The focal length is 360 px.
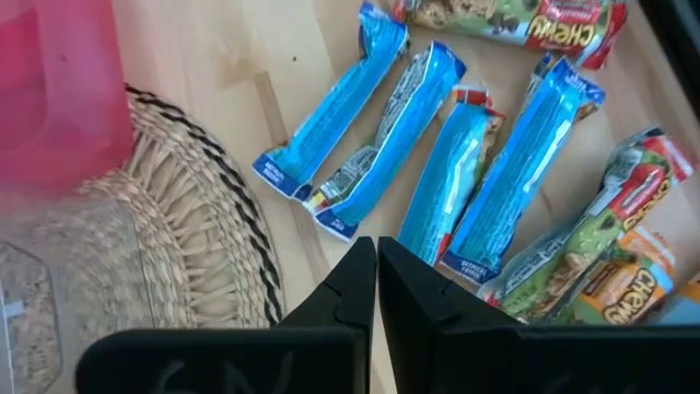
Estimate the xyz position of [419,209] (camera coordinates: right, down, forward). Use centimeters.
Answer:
(4.0, 0.9, 20.0)

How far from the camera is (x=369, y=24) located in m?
0.21

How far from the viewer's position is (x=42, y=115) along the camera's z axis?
27.8cm

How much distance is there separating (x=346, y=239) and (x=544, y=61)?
0.513 feet

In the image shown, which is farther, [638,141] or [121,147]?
[121,147]

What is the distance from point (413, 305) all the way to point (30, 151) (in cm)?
23.6

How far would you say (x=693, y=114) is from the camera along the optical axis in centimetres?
19.2

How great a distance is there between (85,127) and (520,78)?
265 millimetres

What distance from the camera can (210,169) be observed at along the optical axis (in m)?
0.24

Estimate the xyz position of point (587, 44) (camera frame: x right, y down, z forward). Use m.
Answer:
(0.131, -0.082, 0.192)

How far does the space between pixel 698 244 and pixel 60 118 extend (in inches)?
13.85

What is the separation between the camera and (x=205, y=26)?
26.3 centimetres

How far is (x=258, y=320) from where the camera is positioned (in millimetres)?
227

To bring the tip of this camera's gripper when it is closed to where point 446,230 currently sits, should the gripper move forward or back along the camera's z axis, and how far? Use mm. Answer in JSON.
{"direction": "forward", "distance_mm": 86}

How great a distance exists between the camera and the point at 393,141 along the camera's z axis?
0.20 m

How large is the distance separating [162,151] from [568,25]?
266mm

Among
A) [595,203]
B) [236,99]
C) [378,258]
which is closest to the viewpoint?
[378,258]

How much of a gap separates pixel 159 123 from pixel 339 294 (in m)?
0.24

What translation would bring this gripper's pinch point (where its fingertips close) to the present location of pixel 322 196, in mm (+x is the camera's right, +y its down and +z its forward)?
(-25, -17, 99)

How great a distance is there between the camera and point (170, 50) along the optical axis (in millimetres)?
266

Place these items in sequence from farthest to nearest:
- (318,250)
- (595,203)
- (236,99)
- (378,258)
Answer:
(236,99), (318,250), (595,203), (378,258)

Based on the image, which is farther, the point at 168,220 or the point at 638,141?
the point at 168,220

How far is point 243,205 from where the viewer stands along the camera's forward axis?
0.24 meters

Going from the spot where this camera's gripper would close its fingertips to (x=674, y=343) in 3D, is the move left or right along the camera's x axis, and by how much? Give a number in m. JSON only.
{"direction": "right", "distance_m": 0.022}

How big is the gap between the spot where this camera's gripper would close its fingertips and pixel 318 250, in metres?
0.12

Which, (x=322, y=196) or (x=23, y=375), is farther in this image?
(x=23, y=375)

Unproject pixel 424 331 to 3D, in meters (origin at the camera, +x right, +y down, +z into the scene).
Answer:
(0.014, 0.025, 0.064)
